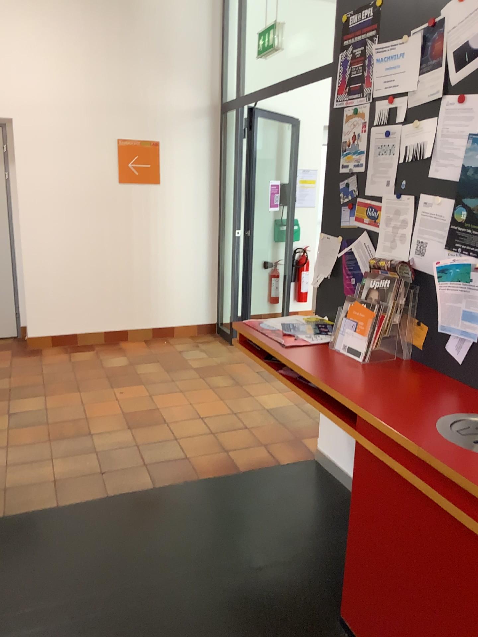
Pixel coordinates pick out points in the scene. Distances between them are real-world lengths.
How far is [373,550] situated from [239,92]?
4.15m

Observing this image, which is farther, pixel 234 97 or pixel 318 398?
pixel 234 97

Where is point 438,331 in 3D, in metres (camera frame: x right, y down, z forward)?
(0.78, 0.08, 2.06)

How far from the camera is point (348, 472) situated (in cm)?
289

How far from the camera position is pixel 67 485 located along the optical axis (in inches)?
110

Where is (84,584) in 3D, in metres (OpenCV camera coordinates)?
(-0.61, 1.10, 2.12)

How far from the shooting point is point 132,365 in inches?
183

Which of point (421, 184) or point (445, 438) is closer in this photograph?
point (445, 438)

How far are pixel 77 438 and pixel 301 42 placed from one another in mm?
3032

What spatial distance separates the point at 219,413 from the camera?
3.77m

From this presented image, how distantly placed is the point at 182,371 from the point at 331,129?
2.57 metres

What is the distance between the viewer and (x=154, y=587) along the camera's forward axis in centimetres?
212

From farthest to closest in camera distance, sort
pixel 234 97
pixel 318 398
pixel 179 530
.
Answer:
1. pixel 234 97
2. pixel 179 530
3. pixel 318 398

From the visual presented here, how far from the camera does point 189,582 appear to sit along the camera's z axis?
2.15 m

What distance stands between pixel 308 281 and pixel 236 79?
2.69 metres

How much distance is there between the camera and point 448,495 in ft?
4.62

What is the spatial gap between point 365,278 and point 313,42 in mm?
2024

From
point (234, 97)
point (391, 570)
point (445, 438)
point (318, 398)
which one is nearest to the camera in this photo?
point (445, 438)

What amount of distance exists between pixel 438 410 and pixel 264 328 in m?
1.12

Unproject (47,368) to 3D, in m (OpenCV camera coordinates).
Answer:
(-1.63, 0.49, 4.53)

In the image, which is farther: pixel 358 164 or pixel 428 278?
pixel 358 164

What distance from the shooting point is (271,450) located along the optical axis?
10.7 feet

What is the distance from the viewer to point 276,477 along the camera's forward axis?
295 centimetres
